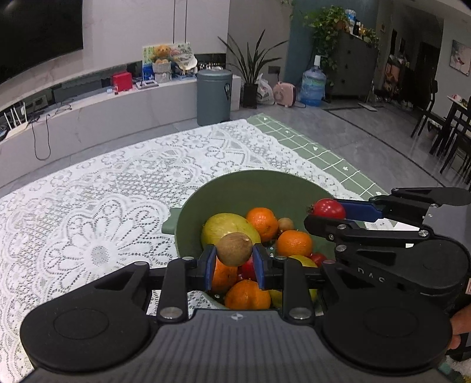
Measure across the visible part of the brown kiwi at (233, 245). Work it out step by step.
True size ≈ 2.4 cm
Edges: (232, 233), (237, 266)
Size in the image = √((237 - 232)² + (266 - 233)²) = 33 px
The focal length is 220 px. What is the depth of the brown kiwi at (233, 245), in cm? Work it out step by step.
Depth = focal length · true size / size in the image = 220 · 2.4 / 33 = 16.0 cm
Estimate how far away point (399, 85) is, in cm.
332.7
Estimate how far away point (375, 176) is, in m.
1.23
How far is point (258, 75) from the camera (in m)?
1.83
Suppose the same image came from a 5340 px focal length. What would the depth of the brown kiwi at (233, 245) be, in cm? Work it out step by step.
Depth = focal length · true size / size in the image = 5340 · 2.4 / 33 = 388.4 cm
